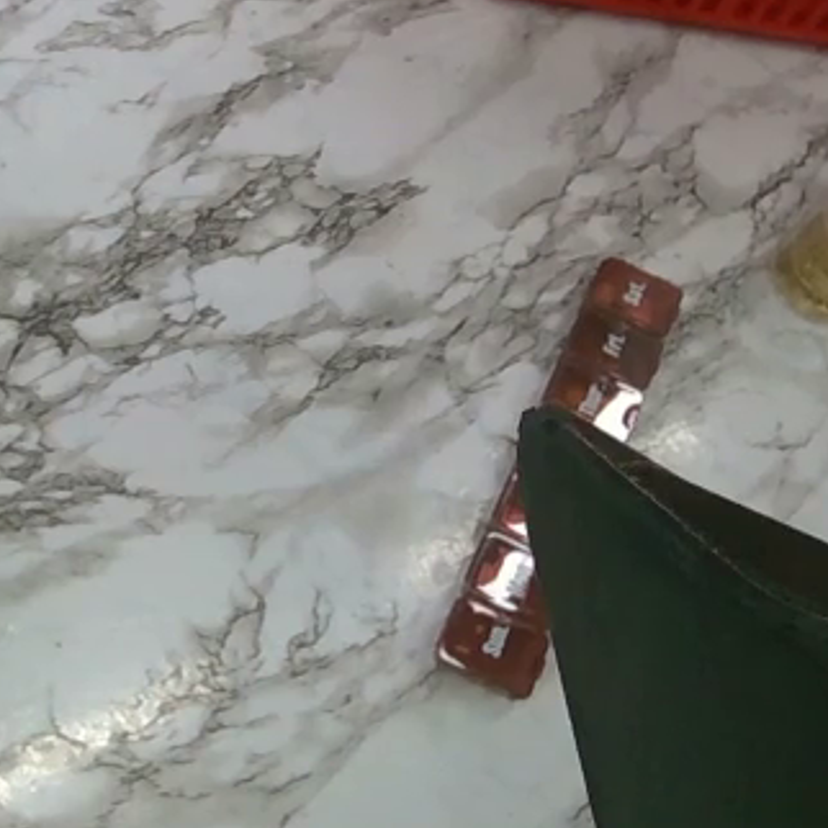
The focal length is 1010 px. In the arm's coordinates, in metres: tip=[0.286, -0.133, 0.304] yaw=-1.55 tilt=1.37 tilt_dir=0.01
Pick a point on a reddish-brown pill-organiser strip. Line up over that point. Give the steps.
Reddish-brown pill-organiser strip: at (492, 641)
Spot straight below the gripper: (246, 688)
Offset right in the picture: about 0.096 m
Offset up in the picture: about 0.013 m
Picture right, in the arm's axes = (cos(yaw), sin(yaw)) = (cos(-1.55), sin(-1.55)) = (0.021, -1.000)
Picture up, in the arm's axes = (-sin(yaw), cos(yaw)) = (1.000, 0.021)
Move = offset right * picture right + offset up * picture up = 0.096 * (0.021, -1.000) + 0.013 * (1.000, 0.021) = (0.015, -0.096) m
New position = tip + move = (0.286, -0.133) + (0.015, -0.096) = (0.301, -0.229) m
Length of the move = sqrt(0.015^2 + (-0.096)^2) = 0.097 m
Lined up to begin with (within 0.02 m)? 0.097 >= 0.02, so no
